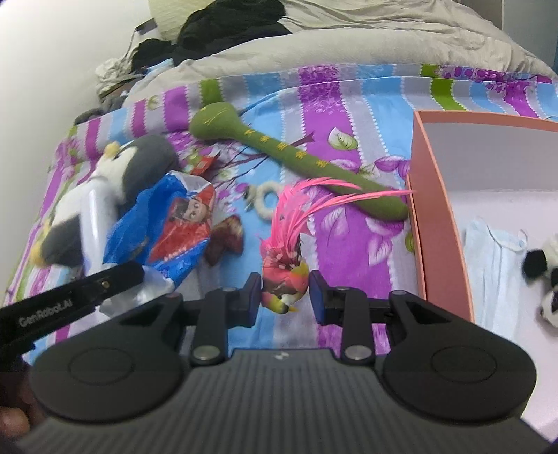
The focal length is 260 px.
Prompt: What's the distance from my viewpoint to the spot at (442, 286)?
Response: 147 millimetres or so.

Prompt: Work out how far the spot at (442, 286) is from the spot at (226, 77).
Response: My estimate is 541 millimetres.

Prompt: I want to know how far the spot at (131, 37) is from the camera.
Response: The depth is 1360 millimetres.

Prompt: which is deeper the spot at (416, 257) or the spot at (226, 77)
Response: The spot at (226, 77) is the farther one.

